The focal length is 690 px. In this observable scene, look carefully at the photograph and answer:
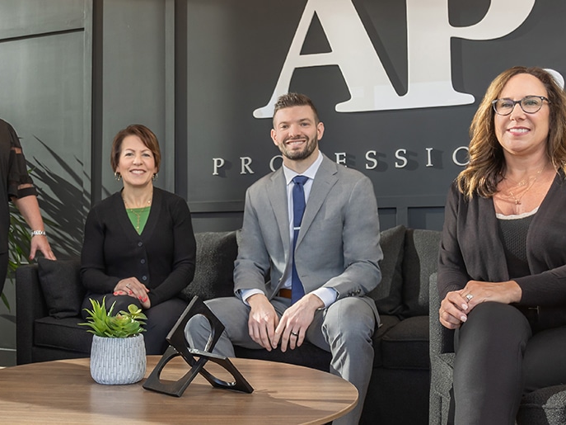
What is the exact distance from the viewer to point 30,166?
4.27 m

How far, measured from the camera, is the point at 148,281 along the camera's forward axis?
3.01m

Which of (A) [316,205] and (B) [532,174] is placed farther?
(A) [316,205]

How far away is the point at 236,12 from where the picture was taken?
12.9 feet

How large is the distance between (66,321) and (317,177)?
1.24 metres

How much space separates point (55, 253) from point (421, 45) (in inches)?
96.1

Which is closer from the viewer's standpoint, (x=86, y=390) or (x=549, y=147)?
(x=86, y=390)

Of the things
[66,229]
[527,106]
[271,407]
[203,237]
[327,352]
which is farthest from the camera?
[66,229]

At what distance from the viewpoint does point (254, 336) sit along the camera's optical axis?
2.55 metres

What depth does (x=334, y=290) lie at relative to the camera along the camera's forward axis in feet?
8.55

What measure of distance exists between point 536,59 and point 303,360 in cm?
195

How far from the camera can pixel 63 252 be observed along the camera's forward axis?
4.16 m

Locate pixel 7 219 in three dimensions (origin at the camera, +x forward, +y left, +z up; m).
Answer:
(3.20, 1.29, -0.03)

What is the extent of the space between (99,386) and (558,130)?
1.53 m

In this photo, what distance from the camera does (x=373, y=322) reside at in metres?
2.55

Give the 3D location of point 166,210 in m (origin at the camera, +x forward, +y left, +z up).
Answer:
(3.11, 0.52, 0.01)

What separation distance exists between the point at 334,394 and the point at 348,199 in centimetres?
123

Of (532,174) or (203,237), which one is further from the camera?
(203,237)

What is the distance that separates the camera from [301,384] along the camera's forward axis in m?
1.81

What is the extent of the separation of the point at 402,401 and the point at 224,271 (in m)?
1.09

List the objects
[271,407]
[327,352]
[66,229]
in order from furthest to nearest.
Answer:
[66,229], [327,352], [271,407]

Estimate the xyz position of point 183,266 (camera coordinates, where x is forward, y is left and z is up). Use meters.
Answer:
(3.03, 0.44, -0.24)

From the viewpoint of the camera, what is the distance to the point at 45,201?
13.8ft
